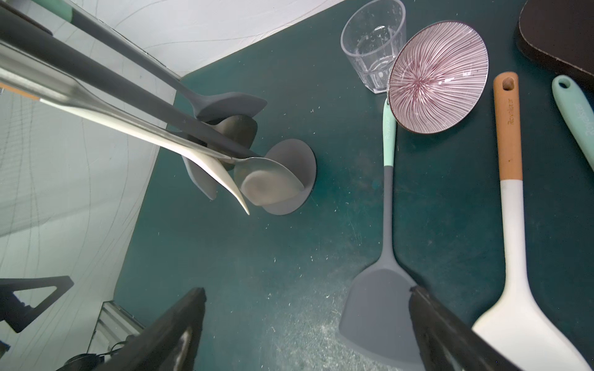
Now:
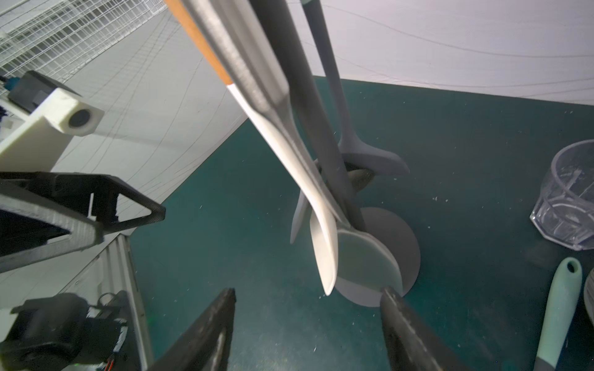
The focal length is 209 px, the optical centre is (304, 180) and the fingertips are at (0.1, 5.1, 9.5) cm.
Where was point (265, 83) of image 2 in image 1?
[50, 84]
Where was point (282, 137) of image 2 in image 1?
[99, 113]
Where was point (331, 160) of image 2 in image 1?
[172, 117]
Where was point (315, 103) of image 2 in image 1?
[120, 82]
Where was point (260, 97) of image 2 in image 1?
[54, 93]
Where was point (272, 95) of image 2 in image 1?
[62, 89]
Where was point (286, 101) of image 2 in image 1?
[79, 89]
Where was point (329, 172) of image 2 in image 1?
[181, 127]
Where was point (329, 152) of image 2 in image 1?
[163, 112]
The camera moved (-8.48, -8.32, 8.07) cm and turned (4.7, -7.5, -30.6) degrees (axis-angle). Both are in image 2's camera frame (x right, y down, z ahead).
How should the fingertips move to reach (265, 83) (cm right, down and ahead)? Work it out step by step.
Match in image 1: (50, 84)
Lens distortion: small, but non-square pixels can throw off triangulation
Depth ≈ 8.8 cm
Right of the camera ≈ -1.6 cm
Down from the camera ≈ -3.9 cm
From the fingertips = (right, down, depth) − fingertips = (-1.6, -3.9, 8.8) − (0.1, 5.1, 9.5) = (-1.7, -9.0, -0.7) cm
Is that point where the fingertips would close? no
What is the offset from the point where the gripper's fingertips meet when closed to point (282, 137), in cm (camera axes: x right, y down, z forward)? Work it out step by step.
Match in image 1: (99, 113)
Lens distortion: small
With the camera's turn undone = (99, 113) rotated by (-4.7, 7.5, 30.6) degrees = (200, 60)
Shift in x = 200 − 282 = -82 px
Pixels from centre = 200 − 304 = -104 px
Depth = (focal length × move right − pixels from centre × move ahead) ÷ shift = (209 × (-8.48) − (-104) × 8.07) ÷ (-82) = (-1772.32 − (-839.28)) ÷ (-82) = -933.04 ÷ (-82) = 11.4 cm
Right of the camera = (x − centre x) × depth ÷ focal length = (282 − 304) × 11.4 ÷ 209 = -1.2 cm
Down from the camera = (y − centre y) × depth ÷ focal length = (137 − 180) × 11.4 ÷ 209 = -2.3 cm
From the fingertips = (right, down, depth) − fingertips = (-1.2, -2.3, 11.4) − (0.1, 5.1, 9.5) = (-1.3, -7.4, 1.9) cm
Is that point where the fingertips would close? no
